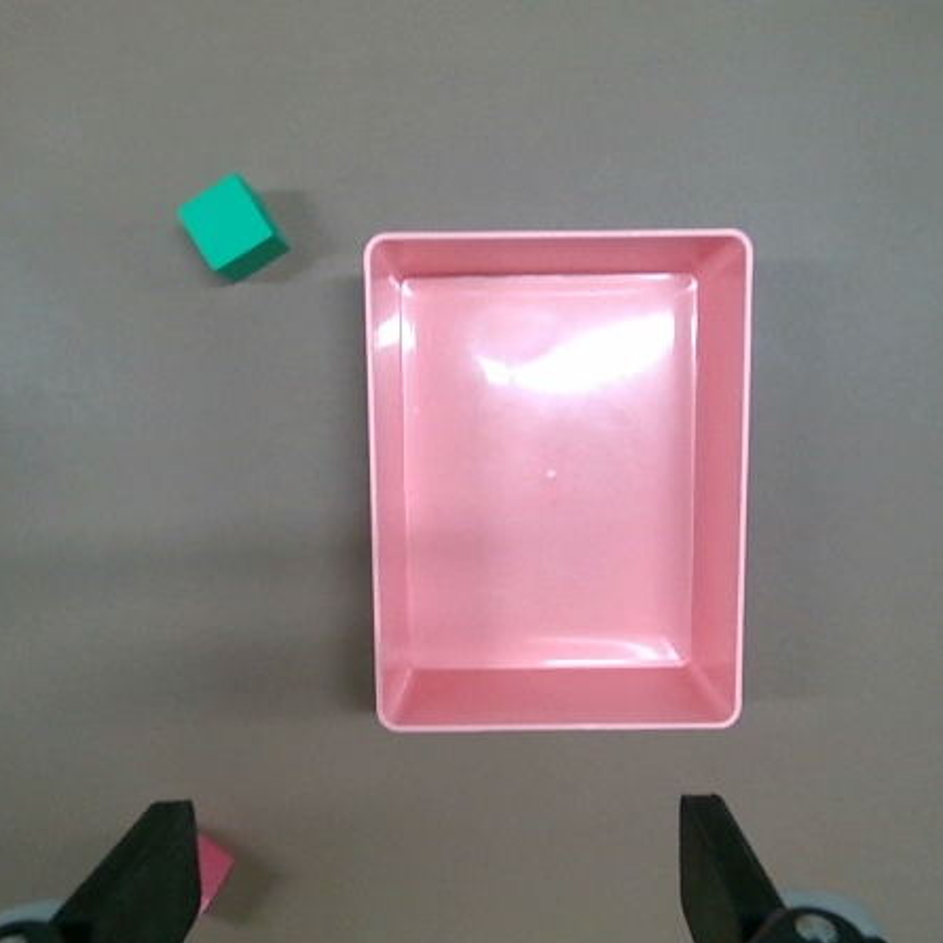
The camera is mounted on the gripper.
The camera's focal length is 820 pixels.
Lining the jaws up with the pink tray at (559, 250) requires a translation of 0.058 metres right and 0.187 metres up.
Counting only the direction the gripper points, the pink tray at (559, 250) is ahead of the jaw tips by 0.403 metres.
